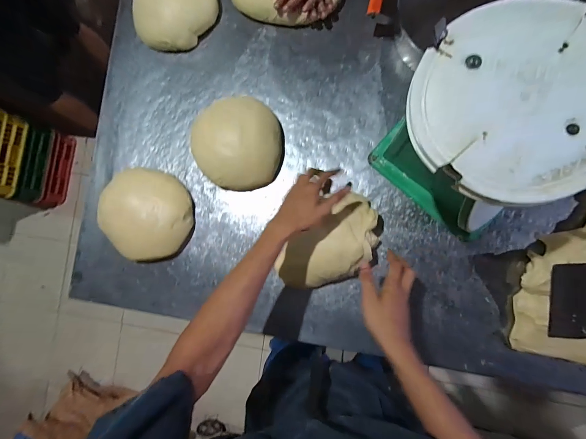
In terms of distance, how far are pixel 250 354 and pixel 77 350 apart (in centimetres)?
121.1

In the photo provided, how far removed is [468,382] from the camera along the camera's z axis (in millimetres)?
1254

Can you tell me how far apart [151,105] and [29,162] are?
1.197 m

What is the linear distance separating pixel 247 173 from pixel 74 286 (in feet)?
1.623

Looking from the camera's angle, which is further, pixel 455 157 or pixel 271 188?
pixel 271 188

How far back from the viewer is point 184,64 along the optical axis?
26.50 inches

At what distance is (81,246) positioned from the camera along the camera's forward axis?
660mm

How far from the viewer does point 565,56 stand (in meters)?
0.307

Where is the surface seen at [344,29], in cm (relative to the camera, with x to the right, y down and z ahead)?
(11.6, -42.5, 62.6)

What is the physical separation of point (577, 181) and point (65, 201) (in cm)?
203.6

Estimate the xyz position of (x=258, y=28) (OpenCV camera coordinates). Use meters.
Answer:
(-0.080, -0.442, 0.648)

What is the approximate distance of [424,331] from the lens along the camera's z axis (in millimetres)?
563

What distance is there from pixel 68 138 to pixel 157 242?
142.1cm

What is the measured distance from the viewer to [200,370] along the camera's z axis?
0.364 metres

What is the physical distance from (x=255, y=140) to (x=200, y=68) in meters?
0.259

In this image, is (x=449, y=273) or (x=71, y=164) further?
(x=71, y=164)

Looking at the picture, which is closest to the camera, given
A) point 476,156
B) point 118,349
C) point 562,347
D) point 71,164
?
point 476,156

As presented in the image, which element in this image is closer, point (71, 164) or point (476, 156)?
point (476, 156)

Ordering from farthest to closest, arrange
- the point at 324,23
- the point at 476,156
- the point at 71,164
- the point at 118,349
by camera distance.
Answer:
the point at 71,164 → the point at 118,349 → the point at 324,23 → the point at 476,156

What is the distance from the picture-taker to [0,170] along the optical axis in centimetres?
126.1

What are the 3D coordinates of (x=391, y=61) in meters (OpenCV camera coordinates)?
(0.211, -0.341, 0.602)

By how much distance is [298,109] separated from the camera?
0.629 meters

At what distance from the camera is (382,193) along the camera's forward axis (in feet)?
1.929
